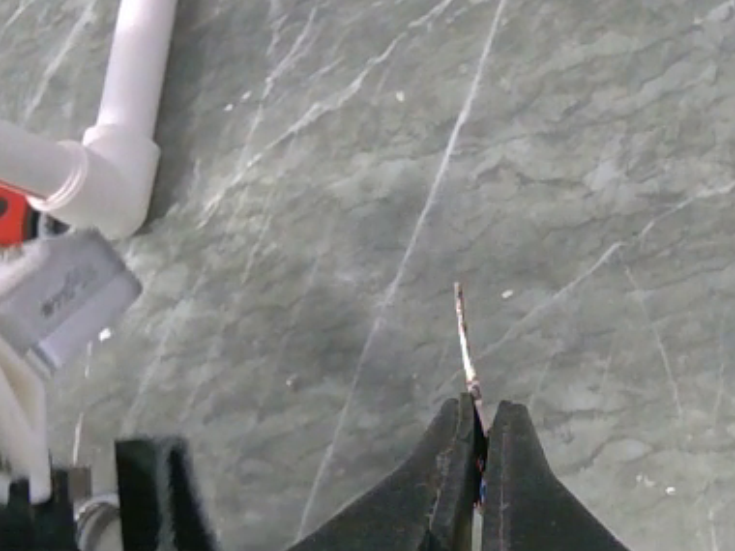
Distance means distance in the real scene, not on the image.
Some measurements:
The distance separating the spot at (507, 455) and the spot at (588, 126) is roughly 0.24 m.
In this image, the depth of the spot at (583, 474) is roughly 0.28 m.
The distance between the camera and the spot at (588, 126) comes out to 0.32 m.
